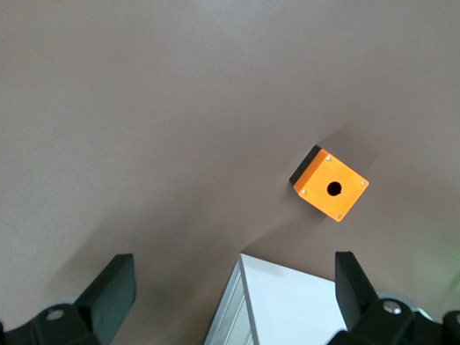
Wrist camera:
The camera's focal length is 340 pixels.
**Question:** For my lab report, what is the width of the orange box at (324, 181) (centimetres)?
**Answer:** I'd estimate 9.5 centimetres.

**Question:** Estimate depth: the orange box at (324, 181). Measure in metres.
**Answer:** I'd estimate 0.472 metres.

